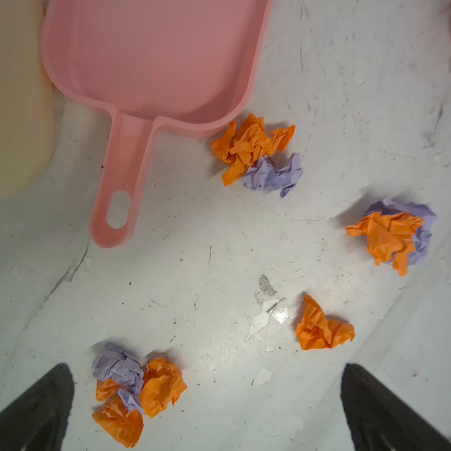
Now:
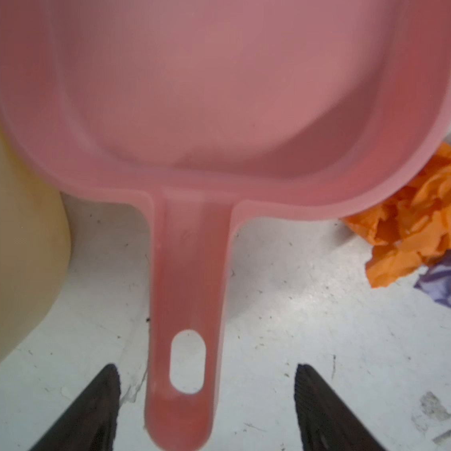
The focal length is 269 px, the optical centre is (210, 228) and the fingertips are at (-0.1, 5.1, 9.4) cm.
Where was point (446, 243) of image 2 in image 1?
[252, 158]
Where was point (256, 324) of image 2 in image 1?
[165, 221]
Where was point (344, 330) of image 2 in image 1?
[217, 228]
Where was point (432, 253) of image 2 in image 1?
[248, 163]
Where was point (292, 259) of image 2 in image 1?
[189, 179]
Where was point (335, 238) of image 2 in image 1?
[212, 169]
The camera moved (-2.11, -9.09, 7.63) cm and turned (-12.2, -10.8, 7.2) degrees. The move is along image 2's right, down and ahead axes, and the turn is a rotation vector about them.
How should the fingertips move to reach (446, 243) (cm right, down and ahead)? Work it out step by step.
In image 1: (252, 158)
Lens distortion: small
Without the rotation = (252, 158) rotated by (12.2, 10.8, -7.2) degrees = (298, 78)
Parallax in y = 78 - 243 = -165 px
Pixels from centre = 78 - 228 = -150 px
Depth = (focal length * move down - pixels from centre * move ahead) / parallax = (269 * (-9.09) - (-150) * 7.63) / (-165) = (-2445.21 - (-1144.5)) / (-165) = -1300.71 / (-165) = 7.9 cm
Right of the camera = (x - centre x) * depth / focal length = (446 - 210) * 7.9 / 269 = 6.9 cm
Down from the camera = (y - centre y) * depth / focal length = (243 - 228) * 7.9 / 269 = 0.4 cm
Offset = (right, down, depth) - fingertips = (6.9, 0.4, 7.9) - (-0.1, 5.1, 9.4) = (7.0, -4.7, -1.5) cm
Between the fingers? no
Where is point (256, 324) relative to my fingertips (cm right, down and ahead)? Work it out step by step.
In image 1: (165, 221)
Lens distortion: small
Without the rotation = (165, 221) rotated by (12.2, 10.8, -7.2) degrees = (211, 166)
Parallax in y = 166 - 324 = -158 px
Pixels from centre = 166 - 228 = -62 px
Depth = (focal length * move down - pixels from centre * move ahead) / parallax = (269 * (-9.09) - (-62) * 7.63) / (-158) = (-2445.21 - (-473.06)) / (-158) = -1972.15 / (-158) = 12.5 cm
Right of the camera ≈ 2.1 cm
Down from the camera ≈ 4.2 cm
Offset = (right, down, depth) - fingertips = (2.1, 4.2, 12.5) - (-0.1, 5.1, 9.4) = (2.2, -0.9, 3.1) cm
Between the fingers? no
